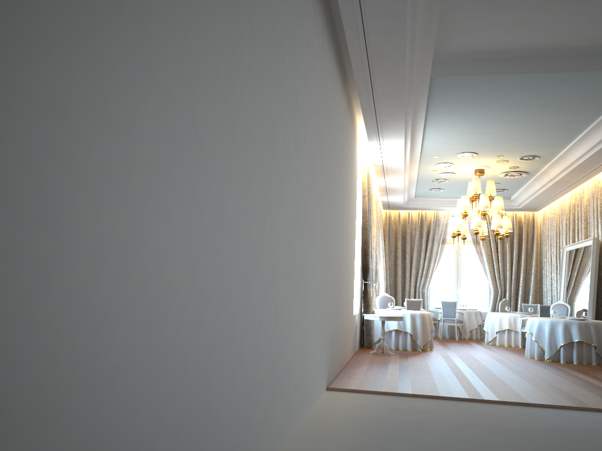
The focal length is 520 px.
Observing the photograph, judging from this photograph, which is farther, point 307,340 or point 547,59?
point 547,59

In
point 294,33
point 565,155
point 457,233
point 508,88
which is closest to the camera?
point 294,33

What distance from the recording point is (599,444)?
4482 millimetres

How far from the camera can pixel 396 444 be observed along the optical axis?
4.21 m

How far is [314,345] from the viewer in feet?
18.0

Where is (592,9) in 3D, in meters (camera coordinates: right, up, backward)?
(3.39, 2.52, -6.05)

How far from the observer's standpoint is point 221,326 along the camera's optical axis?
264 cm

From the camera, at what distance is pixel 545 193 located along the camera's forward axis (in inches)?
550

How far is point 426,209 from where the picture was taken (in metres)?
17.4

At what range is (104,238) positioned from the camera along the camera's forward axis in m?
1.59

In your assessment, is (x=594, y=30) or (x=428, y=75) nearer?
(x=594, y=30)

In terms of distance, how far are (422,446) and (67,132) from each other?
150 inches

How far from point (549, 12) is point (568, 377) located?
5.46m

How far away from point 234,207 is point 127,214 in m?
1.12

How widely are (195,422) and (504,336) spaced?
1277 centimetres

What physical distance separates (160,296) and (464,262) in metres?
23.2

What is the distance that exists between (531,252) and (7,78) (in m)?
17.8

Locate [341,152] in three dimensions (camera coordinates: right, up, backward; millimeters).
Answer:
(595, 1058, -7595)

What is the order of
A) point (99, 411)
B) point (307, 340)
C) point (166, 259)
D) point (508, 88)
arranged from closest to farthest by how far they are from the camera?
point (99, 411) < point (166, 259) < point (307, 340) < point (508, 88)

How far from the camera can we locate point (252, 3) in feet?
10.1

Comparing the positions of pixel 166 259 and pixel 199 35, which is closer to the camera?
pixel 166 259

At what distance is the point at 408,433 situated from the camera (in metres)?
4.59

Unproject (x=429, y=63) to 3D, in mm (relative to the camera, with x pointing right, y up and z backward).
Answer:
(1723, 2173, -6993)
